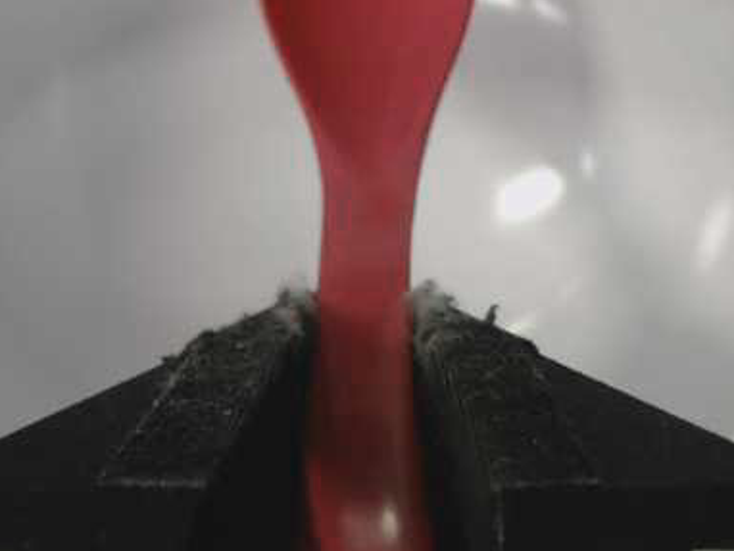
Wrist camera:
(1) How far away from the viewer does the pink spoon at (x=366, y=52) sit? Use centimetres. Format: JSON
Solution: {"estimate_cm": 17.7}
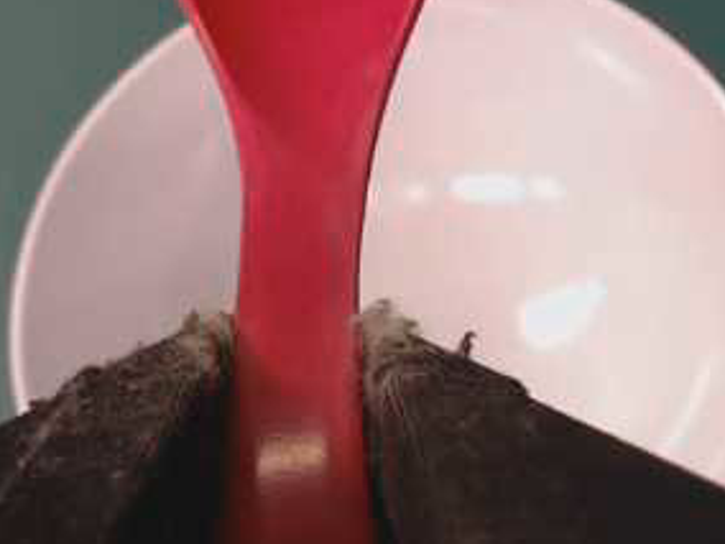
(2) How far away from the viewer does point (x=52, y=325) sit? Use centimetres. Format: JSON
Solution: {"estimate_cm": 33.5}
